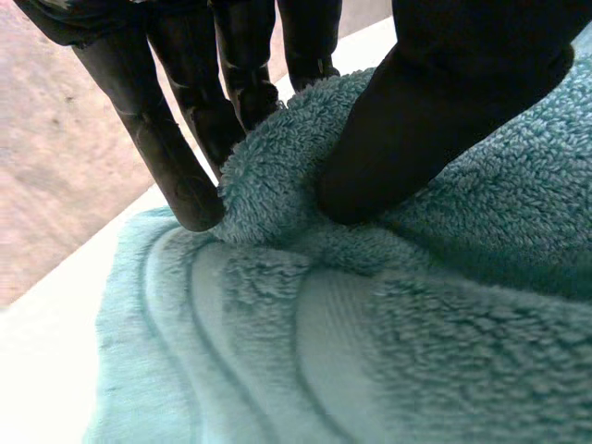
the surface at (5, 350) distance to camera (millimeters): 366
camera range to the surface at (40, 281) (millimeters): 484
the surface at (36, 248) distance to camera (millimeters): 487
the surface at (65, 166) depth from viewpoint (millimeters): 511
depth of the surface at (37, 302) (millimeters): 428
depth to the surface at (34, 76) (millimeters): 486
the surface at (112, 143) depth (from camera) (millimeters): 554
